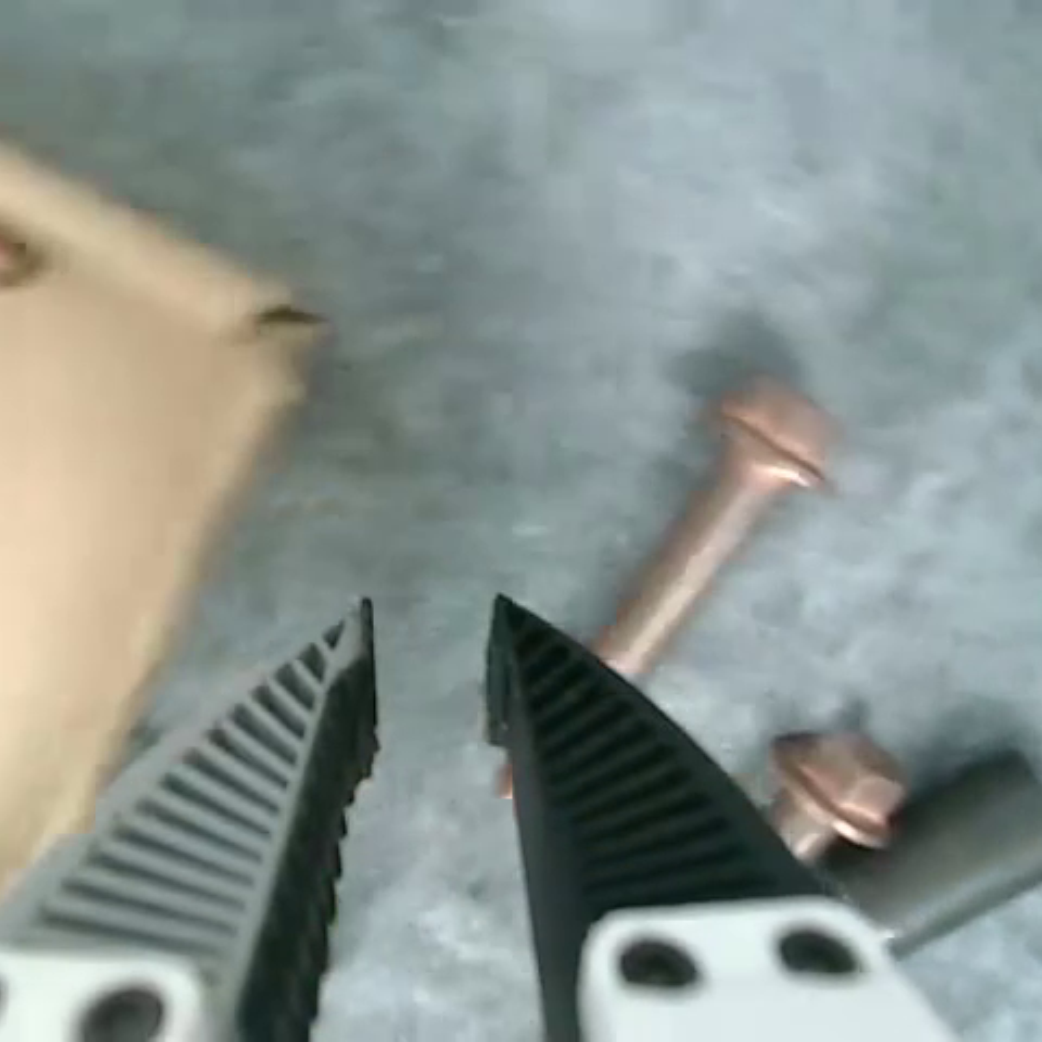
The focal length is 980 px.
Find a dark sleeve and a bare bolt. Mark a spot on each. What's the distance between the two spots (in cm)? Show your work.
Dark sleeve: at (923, 834), depth ≈ 15.3 cm
Bare bolt: at (721, 524), depth ≈ 14.4 cm
Difference in the image plane ≈ 5.9 cm
Depth difference = 15.3 − 14.4 = 0.9 cm
Total distance = √(difference in the image plane² + depth difference²) = √(5.9² + 0.9²) = 6.0 cm
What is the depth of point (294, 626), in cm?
15.7
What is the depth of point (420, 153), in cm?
14.3
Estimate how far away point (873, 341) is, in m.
0.14
